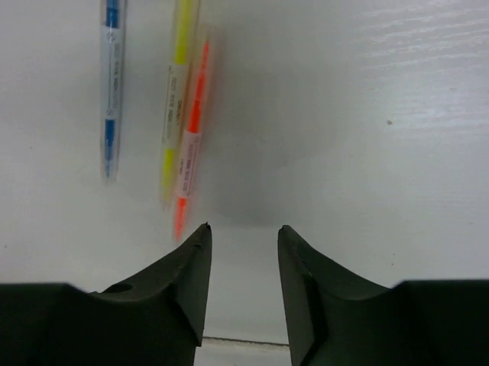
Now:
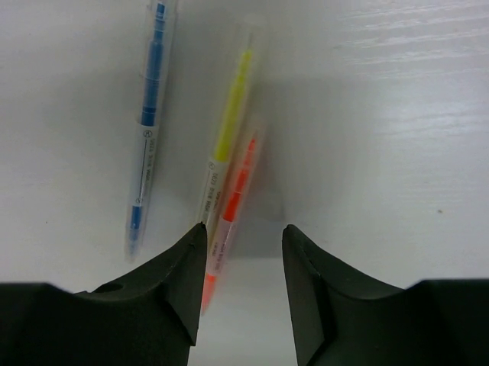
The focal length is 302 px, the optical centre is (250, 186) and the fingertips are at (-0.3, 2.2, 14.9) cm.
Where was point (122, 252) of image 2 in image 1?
[99, 174]
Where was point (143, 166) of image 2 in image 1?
[110, 75]
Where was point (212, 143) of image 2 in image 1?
[170, 46]
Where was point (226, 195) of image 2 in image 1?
[187, 104]
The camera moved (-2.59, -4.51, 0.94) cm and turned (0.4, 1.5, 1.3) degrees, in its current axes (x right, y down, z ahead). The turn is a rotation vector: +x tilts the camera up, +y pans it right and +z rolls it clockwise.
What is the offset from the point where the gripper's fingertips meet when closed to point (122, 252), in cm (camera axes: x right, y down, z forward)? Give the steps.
In image 1: (99, 174)
Lens distortion: small
Without the rotation = (99, 174) rotated by (-0.4, -1.5, -1.3) degrees = (89, 180)
Parallax in y = 180 - 252 = -72 px
Pixels from centre = 180 - 186 = -6 px
Depth = (focal length × move down - pixels from centre × move ahead) / parallax = (302 × (-4.51) - (-6) × 0.94) / (-72) = (-1362.02 - (-5.64)) / (-72) = -1356.38 / (-72) = 18.8 cm
Right of the camera = (x - centre x) × depth / focal length = (122 - 250) × 18.8 / 302 = -8.0 cm
Down from the camera = (y - centre y) × depth / focal length = (252 - 186) × 18.8 / 302 = 4.1 cm
From the fingertips = (right, down, depth) - fingertips = (-8.0, 4.1, 18.8) - (-0.3, 2.2, 14.9) = (-7.7, 1.9, 3.9) cm
Between the fingers? no
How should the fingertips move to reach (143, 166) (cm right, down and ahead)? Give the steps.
In image 1: (110, 75)
Lens distortion: small
Without the rotation = (110, 75) rotated by (-0.4, -1.5, -1.3) degrees = (98, 79)
Parallax in y = 79 - 166 = -87 px
Pixels from centre = 79 - 186 = -107 px
Depth = (focal length × move down - pixels from centre × move ahead) / parallax = (302 × (-4.51) - (-107) × 0.94) / (-87) = (-1362.02 - (-100.58)) / (-87) = -1261.44 / (-87) = 14.5 cm
Right of the camera = (x - centre x) × depth / focal length = (143 - 250) × 14.5 / 302 = -5.1 cm
Down from the camera = (y - centre y) × depth / focal length = (166 - 186) × 14.5 / 302 = -1.0 cm
From the fingertips = (right, down, depth) - fingertips = (-5.1, -1.0, 14.5) - (-0.3, 2.2, 14.9) = (-4.8, -3.2, -0.4) cm
Between the fingers? no
